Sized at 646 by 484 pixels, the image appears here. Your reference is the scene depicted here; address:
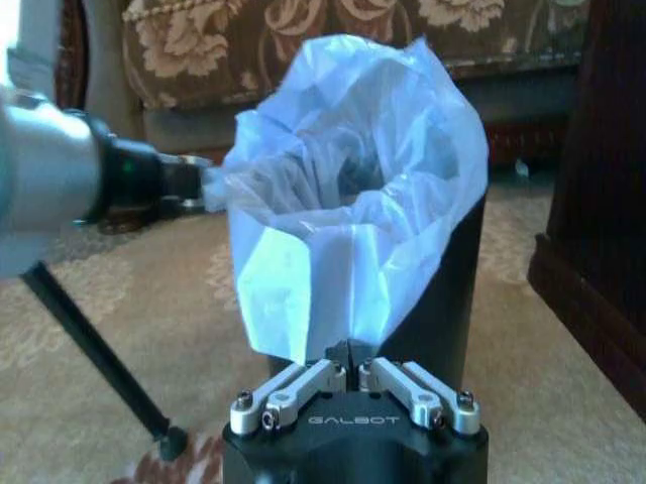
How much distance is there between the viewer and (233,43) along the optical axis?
0.713 meters

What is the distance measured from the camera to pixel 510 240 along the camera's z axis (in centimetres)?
74.2

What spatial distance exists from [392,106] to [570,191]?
39.8 centimetres

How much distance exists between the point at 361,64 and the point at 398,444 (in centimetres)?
28.7

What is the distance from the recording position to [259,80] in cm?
73.3

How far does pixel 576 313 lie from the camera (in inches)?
19.95

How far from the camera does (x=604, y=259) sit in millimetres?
524

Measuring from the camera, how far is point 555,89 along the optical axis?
0.849 metres

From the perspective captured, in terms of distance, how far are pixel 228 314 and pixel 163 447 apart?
9.23 inches

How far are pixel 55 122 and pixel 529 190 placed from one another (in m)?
1.041

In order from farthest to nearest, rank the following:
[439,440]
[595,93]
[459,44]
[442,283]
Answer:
[459,44], [595,93], [442,283], [439,440]

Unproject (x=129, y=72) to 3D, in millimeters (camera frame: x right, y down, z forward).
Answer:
(-444, -300, 740)

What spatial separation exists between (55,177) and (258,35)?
1.895 ft

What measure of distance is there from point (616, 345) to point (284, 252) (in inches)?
19.08

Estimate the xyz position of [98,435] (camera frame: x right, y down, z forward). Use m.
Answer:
(-0.319, 0.197, 0.458)

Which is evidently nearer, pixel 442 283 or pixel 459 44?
pixel 442 283

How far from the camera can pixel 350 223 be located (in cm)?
23.5

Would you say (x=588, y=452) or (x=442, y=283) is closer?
(x=442, y=283)

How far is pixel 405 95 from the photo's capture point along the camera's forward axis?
1.053ft

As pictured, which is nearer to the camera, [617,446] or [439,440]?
[439,440]

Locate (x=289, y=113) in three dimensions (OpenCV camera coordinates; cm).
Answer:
(-4.1, -11.4, 37.1)

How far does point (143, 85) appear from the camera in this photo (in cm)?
73.9

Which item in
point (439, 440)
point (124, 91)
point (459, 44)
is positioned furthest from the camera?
point (124, 91)
